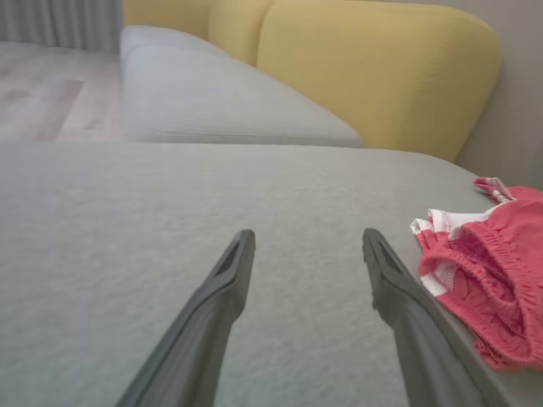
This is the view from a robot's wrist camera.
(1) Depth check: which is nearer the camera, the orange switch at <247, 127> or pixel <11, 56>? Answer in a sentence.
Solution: I don't see the orange switch anywhere in the frame.
(2) The backrest at <375, 73> and pixel <342, 256>: which is further from the camera? Answer in a sentence.
Solution: The backrest at <375, 73>, it's more distant.
(3) Tell which is farther away: pixel <238, 132> or pixel <36, 134>. Answer in a sentence.
Solution: Pixel <36, 134> lies farther out.
(4) Quick one: depth of pixel <31, 389>? A rough figure will do. Tell me briefly.
Solution: About 12 centimeters from the camera.
